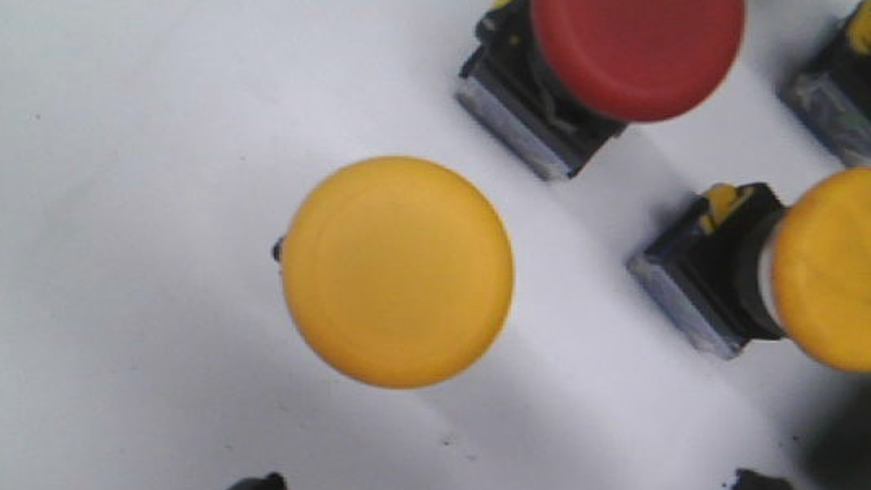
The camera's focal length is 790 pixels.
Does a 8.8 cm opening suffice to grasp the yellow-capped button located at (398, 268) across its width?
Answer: Yes
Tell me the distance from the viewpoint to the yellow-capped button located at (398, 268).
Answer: 12.9 cm
